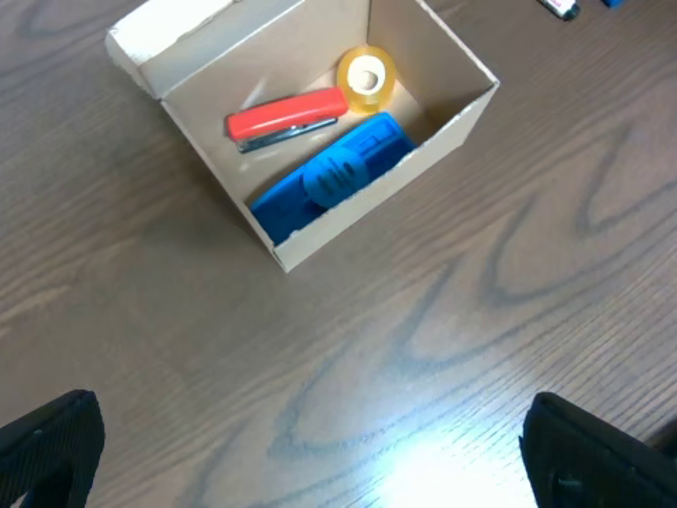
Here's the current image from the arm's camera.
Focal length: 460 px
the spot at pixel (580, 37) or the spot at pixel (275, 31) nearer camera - The spot at pixel (275, 31).
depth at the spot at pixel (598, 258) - 38.8 centimetres.
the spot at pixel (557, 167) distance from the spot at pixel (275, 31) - 25.9 centimetres.
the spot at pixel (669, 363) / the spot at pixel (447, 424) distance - 18.0 centimetres.
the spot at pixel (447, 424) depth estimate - 36.1 centimetres.
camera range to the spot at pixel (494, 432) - 36.0 centimetres.
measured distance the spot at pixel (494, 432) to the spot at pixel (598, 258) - 16.5 centimetres.
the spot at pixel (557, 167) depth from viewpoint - 40.4 centimetres.
